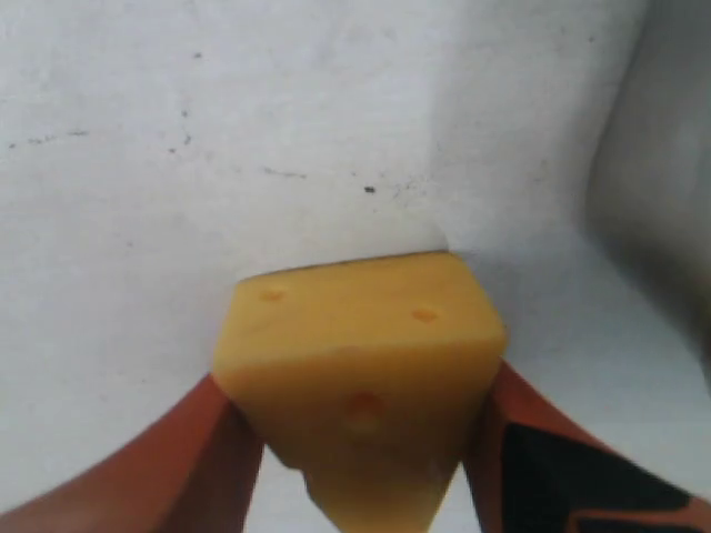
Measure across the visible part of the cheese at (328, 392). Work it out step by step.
Real size: about 4.4 cm
Endpoints: (223, 392), (487, 392)
Size in pixels = 487 - 223 = 264 px
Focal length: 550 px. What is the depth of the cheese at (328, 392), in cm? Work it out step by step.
Distance from the camera = focal length * real size / size in pixels = 550 * 4.4 / 264 = 9.2 cm
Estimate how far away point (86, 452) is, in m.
0.132
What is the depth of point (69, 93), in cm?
9.7
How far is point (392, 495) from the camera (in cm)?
10.7
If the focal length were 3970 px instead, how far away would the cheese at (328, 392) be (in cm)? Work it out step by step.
Distance from the camera = focal length * real size / size in pixels = 3970 * 4.4 / 264 = 66.2 cm
